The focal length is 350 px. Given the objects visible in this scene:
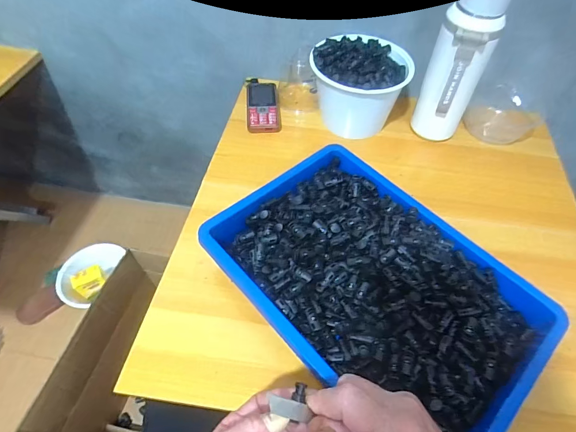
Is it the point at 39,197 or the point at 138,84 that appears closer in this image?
the point at 138,84

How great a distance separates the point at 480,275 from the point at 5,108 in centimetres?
138.4

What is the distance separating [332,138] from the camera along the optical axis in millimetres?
645

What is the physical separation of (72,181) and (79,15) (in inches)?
24.19

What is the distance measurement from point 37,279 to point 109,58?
634mm

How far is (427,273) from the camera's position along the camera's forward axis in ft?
1.282

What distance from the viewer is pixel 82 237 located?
111.1 cm

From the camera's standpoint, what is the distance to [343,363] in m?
0.369

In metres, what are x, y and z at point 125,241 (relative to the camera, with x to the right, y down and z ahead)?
(-0.497, 0.080, 1.119)

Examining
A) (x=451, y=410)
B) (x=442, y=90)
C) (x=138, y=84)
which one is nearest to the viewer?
(x=451, y=410)

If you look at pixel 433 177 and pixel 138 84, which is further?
pixel 138 84

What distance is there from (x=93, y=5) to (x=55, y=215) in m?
0.707

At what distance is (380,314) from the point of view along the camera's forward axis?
15.15 inches

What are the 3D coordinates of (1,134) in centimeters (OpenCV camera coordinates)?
(-90.5, -25.9, 118.2)

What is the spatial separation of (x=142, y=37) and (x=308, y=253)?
23.61 inches

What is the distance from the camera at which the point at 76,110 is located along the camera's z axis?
922mm

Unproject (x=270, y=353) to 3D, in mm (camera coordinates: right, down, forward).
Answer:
(-19, 157, 402)

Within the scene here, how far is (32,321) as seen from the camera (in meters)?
0.942

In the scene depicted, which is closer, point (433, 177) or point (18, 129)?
point (433, 177)

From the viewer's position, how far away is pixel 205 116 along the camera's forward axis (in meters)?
0.875

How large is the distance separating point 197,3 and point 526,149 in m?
0.651

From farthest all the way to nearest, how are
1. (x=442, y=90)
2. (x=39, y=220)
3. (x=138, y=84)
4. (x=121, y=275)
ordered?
(x=39, y=220) → (x=138, y=84) → (x=121, y=275) → (x=442, y=90)

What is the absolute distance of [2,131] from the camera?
1183mm
